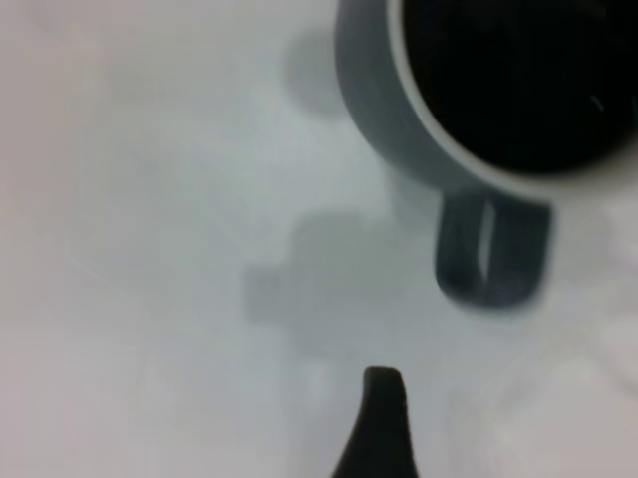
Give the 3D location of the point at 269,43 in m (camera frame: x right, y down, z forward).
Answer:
(-0.016, -0.072, 0.219)

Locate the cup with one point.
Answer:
[399, 130]

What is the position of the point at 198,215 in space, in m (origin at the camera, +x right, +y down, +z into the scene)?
(-0.044, -0.011, 0.234)

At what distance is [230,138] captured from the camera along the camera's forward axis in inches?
8.94

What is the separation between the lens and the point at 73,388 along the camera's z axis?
0.821ft

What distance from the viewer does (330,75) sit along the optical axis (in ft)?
0.73

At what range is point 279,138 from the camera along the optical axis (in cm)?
22.8

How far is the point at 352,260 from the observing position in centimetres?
24.1

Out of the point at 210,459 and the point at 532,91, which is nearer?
the point at 532,91

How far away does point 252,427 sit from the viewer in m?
0.26

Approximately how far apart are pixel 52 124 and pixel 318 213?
0.10 m

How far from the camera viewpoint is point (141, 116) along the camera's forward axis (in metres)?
0.22

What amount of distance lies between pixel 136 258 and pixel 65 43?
0.08 meters

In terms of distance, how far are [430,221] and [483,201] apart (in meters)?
0.02

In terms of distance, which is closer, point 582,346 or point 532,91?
point 532,91

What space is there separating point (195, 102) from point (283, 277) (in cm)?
7.5

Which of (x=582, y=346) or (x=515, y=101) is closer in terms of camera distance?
(x=515, y=101)

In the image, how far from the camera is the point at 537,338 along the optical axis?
0.25 metres
